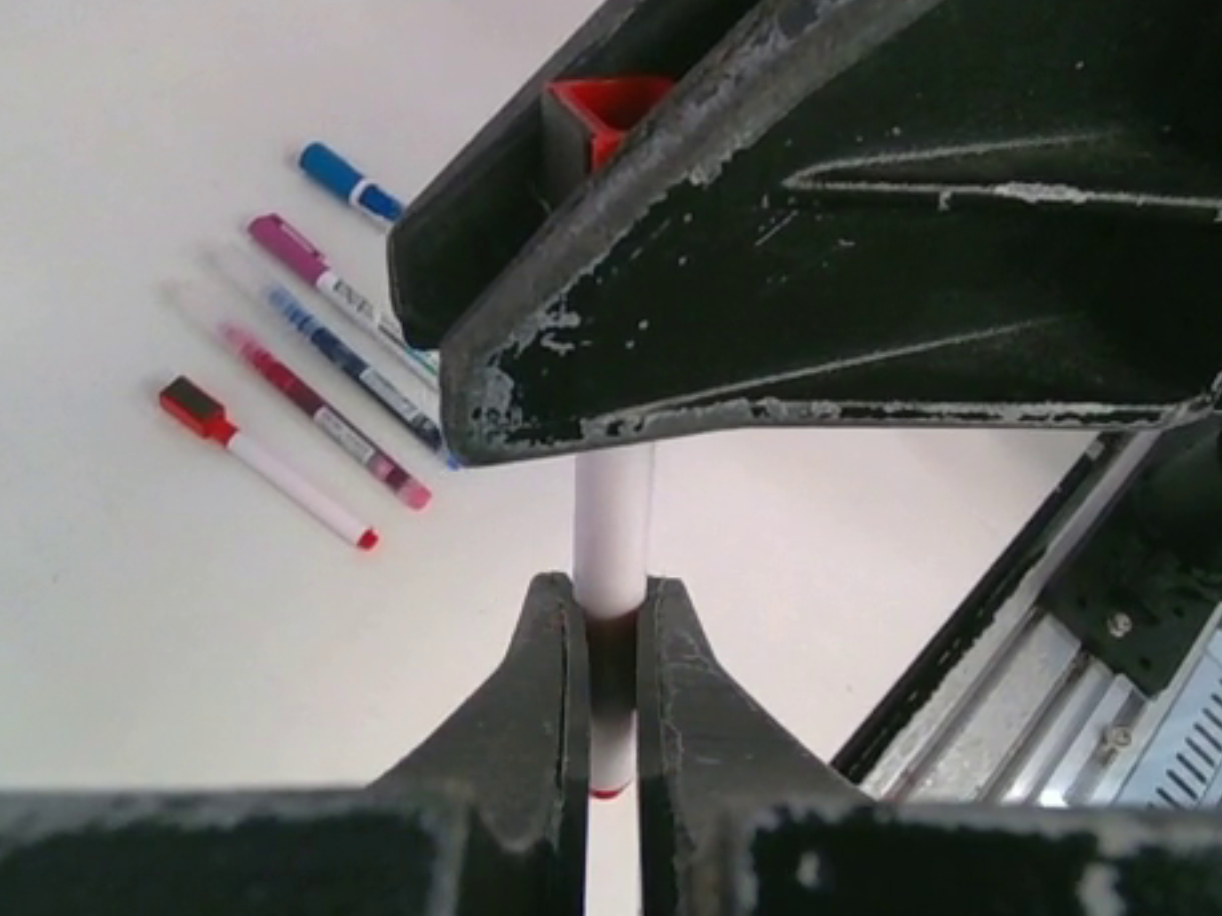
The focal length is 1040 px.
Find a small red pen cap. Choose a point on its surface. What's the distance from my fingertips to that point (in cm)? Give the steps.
Where the fingertips would meet: pixel (610, 603), depth ≈ 14.9 cm
Small red pen cap: pixel (182, 398), depth ≈ 41.1 cm
Ahead = object depth − fingertip depth = 41.1 − 14.9 = 26.2 cm
Right of the fingertips ≈ -17.4 cm
Down from the fingertips ≈ -4.9 cm
Total distance = √(ahead² + right² + down²) = √(26.2² + (-17.4)² + (-4.9)²) = 31.8 cm
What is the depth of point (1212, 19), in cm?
9.0
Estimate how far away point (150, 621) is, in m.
0.377
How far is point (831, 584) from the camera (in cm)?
47.0
